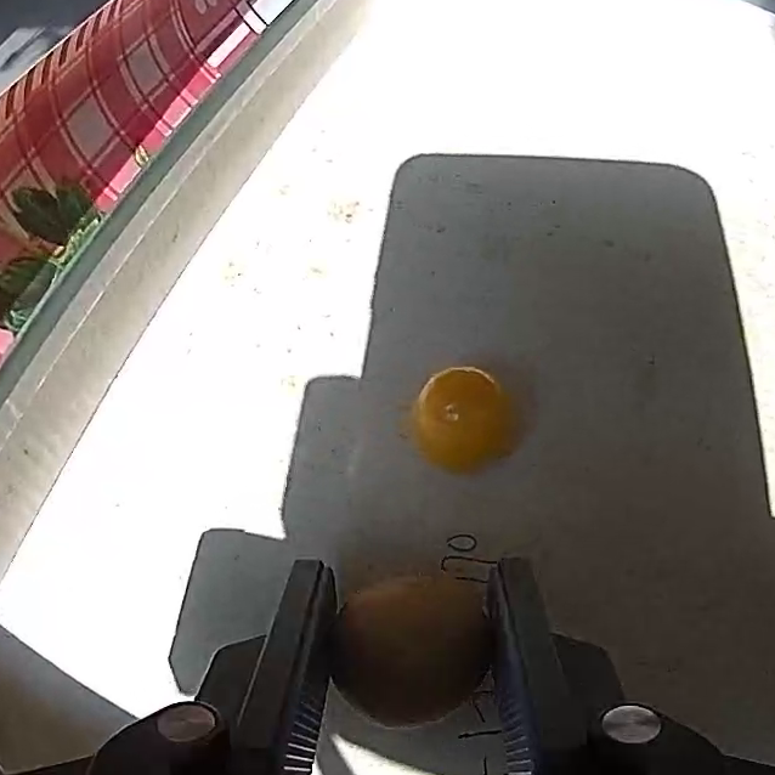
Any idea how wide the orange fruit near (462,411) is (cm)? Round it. 2 cm
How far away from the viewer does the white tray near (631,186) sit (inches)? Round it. 8 in
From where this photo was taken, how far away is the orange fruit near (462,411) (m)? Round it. 0.14 m
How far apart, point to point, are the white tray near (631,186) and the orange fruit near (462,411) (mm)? 96 mm
